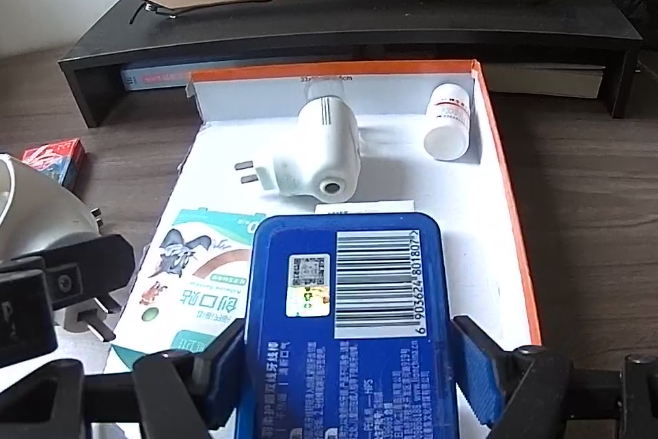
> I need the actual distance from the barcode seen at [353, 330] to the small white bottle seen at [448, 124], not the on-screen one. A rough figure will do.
24 cm
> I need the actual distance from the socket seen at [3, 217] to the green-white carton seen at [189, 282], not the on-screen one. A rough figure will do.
12 cm
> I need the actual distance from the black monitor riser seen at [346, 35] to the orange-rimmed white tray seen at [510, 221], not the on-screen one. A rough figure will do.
19 cm
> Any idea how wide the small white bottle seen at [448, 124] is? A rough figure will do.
3 cm
